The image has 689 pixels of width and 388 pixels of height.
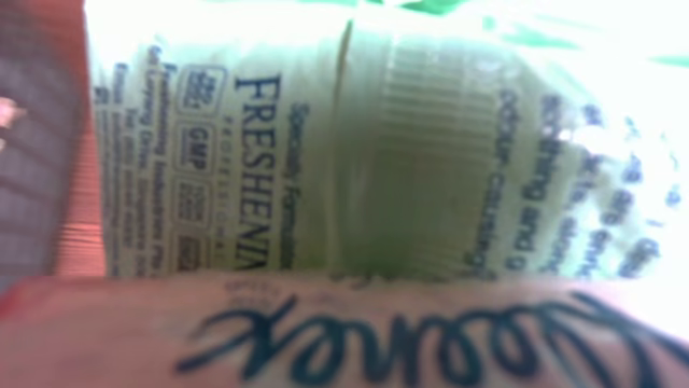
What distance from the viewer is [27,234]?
0.341m

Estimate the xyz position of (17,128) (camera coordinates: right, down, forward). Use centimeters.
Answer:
(-30.0, -6.1, 31.6)

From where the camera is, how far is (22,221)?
1.090 feet

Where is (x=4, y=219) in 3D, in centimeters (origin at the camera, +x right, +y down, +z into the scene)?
(-30.2, 2.1, 30.6)

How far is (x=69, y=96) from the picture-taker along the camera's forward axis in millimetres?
408

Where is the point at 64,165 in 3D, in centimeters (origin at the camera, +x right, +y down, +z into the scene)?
(-33.0, -3.5, 40.4)

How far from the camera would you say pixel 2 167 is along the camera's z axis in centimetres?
29.9

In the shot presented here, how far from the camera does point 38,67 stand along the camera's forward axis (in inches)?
13.53

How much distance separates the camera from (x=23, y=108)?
1.055ft

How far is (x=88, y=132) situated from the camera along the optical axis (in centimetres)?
45.3

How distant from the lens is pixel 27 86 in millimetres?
328

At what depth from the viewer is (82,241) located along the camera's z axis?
0.419 metres
